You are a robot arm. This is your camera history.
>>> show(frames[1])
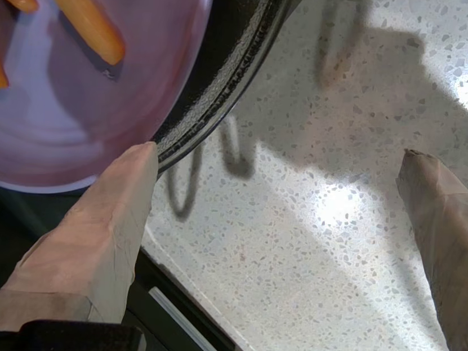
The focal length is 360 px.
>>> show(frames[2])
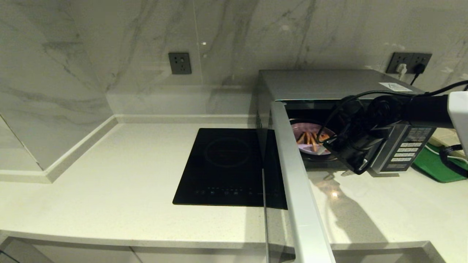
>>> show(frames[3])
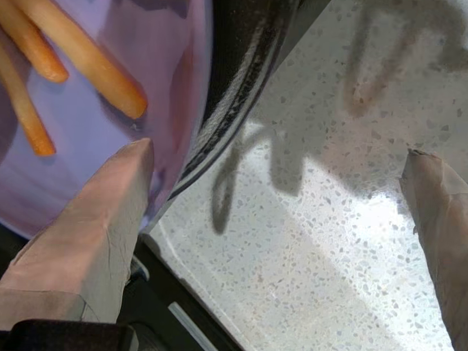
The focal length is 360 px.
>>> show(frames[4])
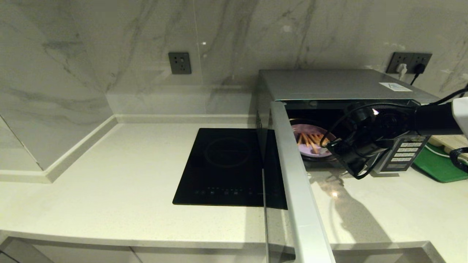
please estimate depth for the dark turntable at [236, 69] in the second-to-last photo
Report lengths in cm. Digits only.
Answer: 12.0
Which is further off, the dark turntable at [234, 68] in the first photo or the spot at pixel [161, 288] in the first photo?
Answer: spot at pixel [161, 288] in the first photo
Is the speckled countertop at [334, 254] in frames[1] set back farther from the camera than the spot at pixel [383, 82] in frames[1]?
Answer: Yes.
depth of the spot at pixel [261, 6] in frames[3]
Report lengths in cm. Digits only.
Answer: 10.8
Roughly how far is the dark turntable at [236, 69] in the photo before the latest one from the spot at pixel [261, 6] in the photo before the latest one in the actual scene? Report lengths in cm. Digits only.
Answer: 2.1
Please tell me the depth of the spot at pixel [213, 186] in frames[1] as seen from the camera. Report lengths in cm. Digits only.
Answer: 23.6
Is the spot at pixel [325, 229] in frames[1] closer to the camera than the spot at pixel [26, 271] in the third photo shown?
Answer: No.
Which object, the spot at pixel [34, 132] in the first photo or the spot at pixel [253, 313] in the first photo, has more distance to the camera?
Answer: spot at pixel [253, 313] in the first photo
